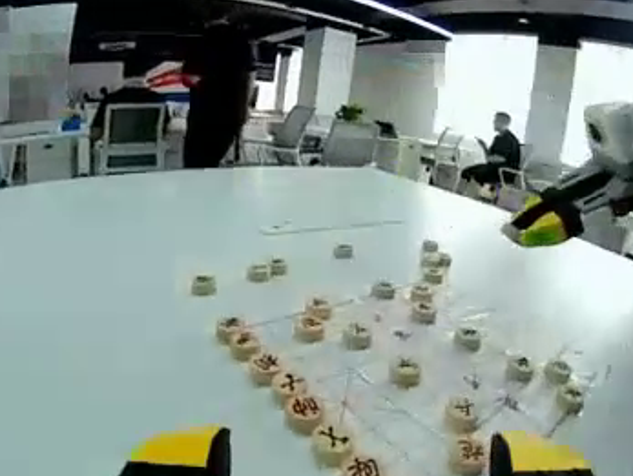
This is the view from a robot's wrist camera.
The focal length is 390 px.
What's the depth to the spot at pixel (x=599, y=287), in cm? 51.0 centimetres.
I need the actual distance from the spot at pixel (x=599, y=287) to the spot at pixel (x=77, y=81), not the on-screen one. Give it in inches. 246.8 inches.
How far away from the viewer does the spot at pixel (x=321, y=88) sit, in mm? 5865 millimetres.
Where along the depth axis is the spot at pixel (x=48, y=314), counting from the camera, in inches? 12.3 inches.
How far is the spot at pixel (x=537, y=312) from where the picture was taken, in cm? 41.2 centimetres.
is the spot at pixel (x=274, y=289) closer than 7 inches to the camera No.
